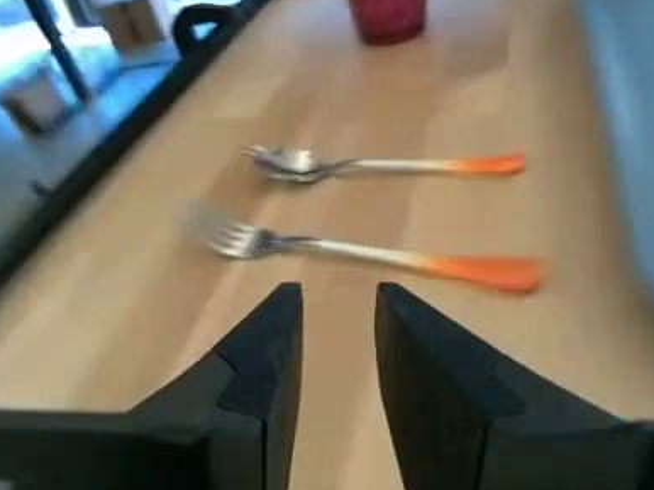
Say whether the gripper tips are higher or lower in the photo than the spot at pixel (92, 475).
higher
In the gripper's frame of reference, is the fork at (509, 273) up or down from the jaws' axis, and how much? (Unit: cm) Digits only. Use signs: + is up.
-5.7
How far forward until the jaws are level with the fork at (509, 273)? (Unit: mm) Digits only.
129
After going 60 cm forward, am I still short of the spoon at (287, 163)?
no
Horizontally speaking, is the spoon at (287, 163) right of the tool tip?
no
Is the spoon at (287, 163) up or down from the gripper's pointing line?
down
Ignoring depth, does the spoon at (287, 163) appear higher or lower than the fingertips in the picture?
higher
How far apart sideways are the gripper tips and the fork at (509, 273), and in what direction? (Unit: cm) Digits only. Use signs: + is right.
+9.1
